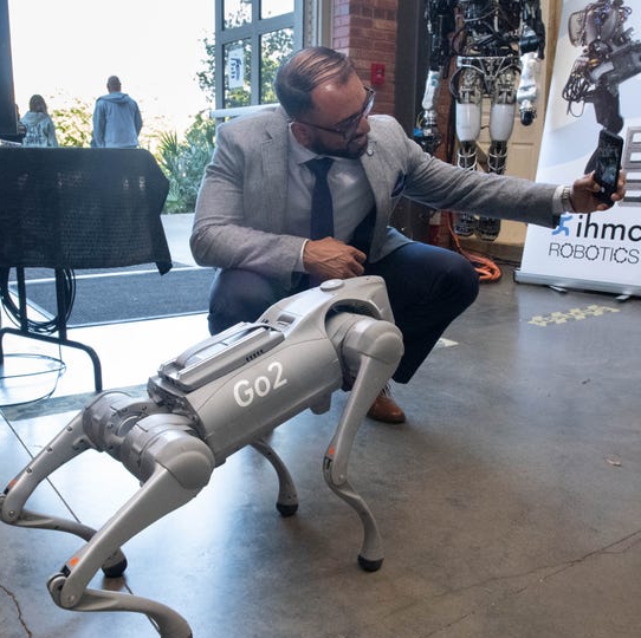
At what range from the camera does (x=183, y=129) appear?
8.55 meters

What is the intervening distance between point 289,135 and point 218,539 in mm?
957

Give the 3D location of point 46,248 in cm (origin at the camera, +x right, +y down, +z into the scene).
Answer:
(-83, -21, 218)

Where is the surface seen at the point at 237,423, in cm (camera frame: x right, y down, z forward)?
(-13, 16, 113)

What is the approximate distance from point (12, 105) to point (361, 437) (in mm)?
1630

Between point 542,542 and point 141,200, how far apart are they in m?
1.57

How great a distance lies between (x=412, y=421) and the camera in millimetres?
2110

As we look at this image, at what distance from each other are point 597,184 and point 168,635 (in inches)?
48.9

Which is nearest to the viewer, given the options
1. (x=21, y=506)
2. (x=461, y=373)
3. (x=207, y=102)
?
(x=21, y=506)

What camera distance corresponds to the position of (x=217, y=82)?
5.85 m

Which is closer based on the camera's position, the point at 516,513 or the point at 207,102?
the point at 516,513

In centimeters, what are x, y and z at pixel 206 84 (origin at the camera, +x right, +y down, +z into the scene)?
(-129, -266, 803)

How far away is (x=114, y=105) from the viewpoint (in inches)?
242

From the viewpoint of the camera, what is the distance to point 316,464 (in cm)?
184

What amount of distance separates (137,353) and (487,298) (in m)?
1.93

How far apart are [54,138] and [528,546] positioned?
247 inches

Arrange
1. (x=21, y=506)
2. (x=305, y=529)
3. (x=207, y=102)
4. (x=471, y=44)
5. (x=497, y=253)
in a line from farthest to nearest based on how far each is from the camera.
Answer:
(x=207, y=102), (x=497, y=253), (x=471, y=44), (x=305, y=529), (x=21, y=506)

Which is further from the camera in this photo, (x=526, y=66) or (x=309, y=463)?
(x=526, y=66)

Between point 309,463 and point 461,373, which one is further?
point 461,373

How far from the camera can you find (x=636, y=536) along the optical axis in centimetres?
150

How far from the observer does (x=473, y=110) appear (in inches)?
145

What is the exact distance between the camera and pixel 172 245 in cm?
579

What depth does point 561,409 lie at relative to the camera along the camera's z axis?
2233 mm
